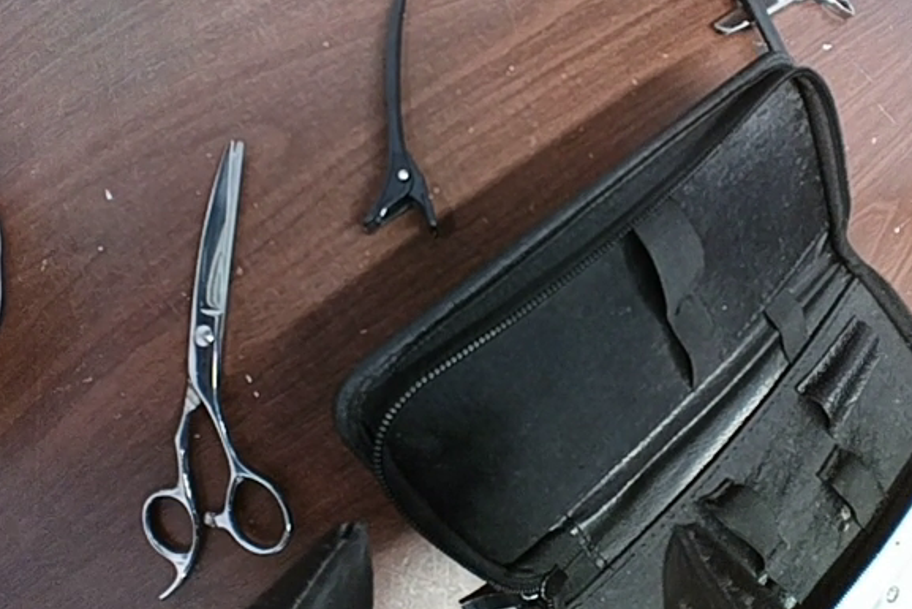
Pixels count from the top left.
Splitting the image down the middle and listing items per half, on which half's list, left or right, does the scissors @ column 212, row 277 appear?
left
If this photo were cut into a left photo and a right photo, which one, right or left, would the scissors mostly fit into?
left
